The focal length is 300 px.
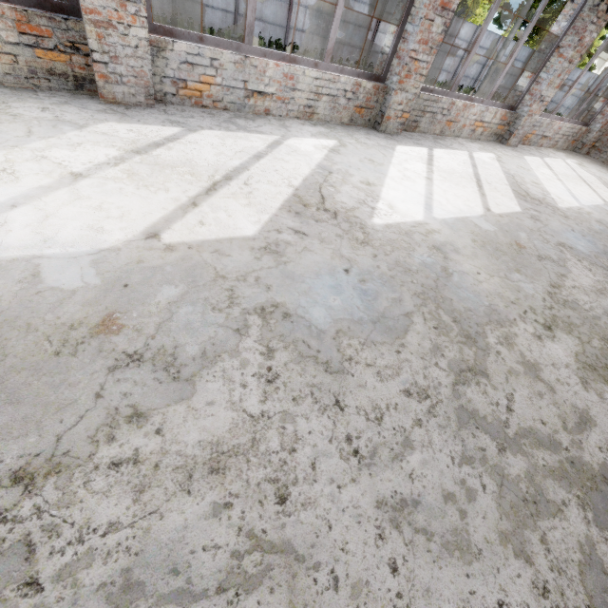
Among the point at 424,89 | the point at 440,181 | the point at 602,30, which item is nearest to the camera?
the point at 440,181

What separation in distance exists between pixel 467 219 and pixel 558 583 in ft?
12.1

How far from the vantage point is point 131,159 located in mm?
2953

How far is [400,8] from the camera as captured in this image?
493cm

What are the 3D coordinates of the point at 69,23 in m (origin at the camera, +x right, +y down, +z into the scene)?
(-2.47, -2.97, 3.21)

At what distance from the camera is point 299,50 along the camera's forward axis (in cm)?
1708

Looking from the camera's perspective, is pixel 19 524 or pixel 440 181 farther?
pixel 440 181

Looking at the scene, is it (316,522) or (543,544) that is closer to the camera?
(316,522)

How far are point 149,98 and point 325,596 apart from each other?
499 centimetres

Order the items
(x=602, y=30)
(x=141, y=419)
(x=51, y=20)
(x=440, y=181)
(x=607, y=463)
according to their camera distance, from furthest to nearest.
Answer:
(x=602, y=30), (x=440, y=181), (x=51, y=20), (x=607, y=463), (x=141, y=419)

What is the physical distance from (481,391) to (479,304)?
3.26 ft

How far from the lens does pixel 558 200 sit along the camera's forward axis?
5.69 meters

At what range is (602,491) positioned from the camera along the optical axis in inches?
70.1

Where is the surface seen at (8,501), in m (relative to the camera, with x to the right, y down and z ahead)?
(-1.10, 0.73, 1.13)

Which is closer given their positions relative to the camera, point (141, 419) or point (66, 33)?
point (141, 419)

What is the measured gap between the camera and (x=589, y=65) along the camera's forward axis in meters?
7.66

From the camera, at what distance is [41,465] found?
1.22 meters

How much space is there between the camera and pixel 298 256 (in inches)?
101

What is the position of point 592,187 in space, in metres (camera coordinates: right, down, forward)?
(6.82, -2.75, 7.19)

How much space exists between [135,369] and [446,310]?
2.33m

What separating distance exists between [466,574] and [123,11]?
5327 millimetres

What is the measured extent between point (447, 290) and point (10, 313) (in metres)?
3.11

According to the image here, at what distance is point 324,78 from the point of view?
4816 millimetres
